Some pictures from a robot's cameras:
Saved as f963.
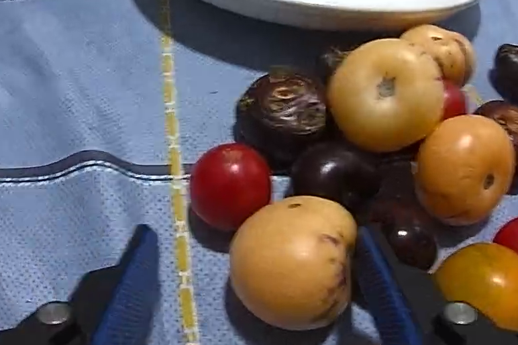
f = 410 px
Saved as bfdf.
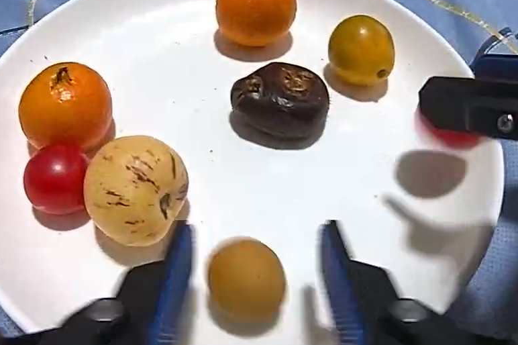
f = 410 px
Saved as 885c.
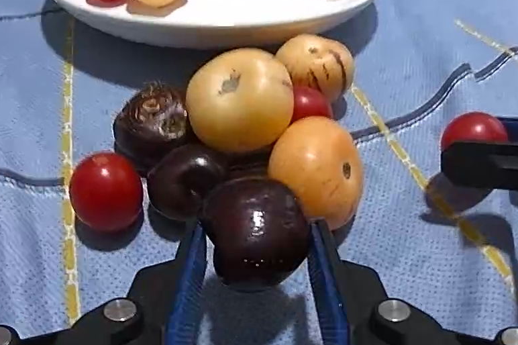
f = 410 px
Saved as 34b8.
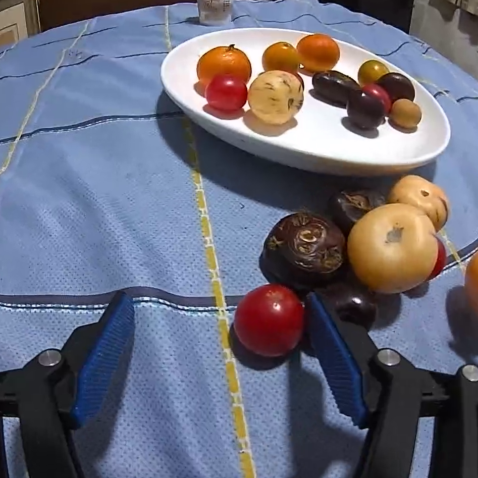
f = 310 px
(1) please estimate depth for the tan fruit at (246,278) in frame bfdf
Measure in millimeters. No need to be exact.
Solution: ~102 millimeters
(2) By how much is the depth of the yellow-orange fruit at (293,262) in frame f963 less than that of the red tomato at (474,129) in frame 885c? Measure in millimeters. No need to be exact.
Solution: 50 millimeters
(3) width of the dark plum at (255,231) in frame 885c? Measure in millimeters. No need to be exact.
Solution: ~27 millimeters
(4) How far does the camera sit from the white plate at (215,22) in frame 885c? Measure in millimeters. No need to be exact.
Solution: ~199 millimeters
